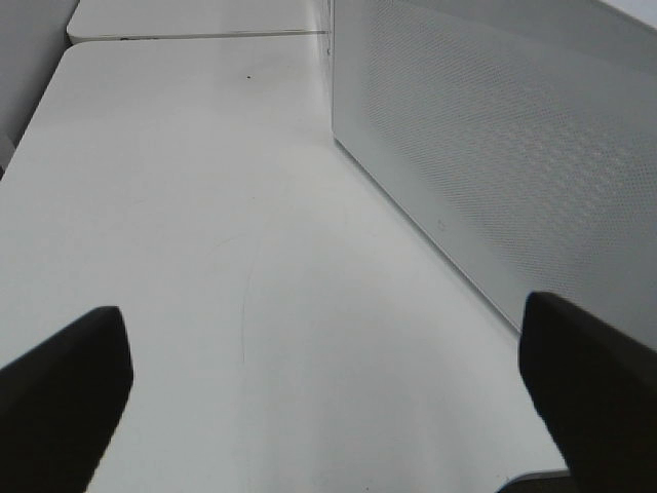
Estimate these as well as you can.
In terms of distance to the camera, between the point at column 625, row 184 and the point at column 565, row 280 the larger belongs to the point at column 565, row 280.
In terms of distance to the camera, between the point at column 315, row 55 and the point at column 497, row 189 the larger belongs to the point at column 315, row 55.
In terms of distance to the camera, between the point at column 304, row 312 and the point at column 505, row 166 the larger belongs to the point at column 304, row 312.
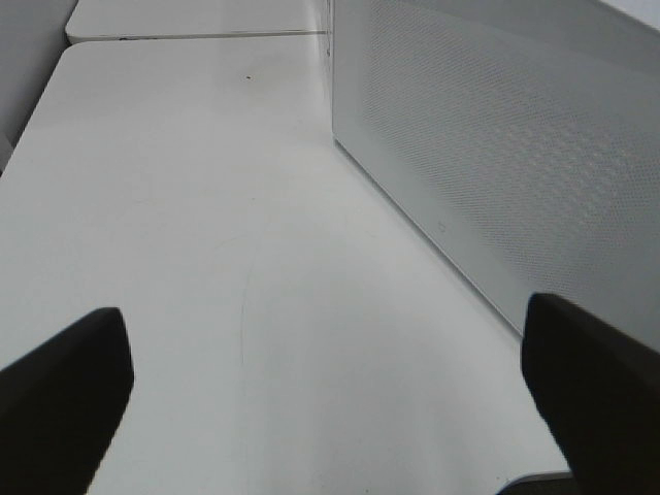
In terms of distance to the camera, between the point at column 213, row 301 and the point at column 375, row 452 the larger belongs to the point at column 213, row 301.
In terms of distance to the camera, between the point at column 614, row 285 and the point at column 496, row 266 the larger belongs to the point at column 496, row 266.
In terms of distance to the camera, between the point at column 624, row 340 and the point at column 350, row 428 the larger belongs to the point at column 350, row 428.
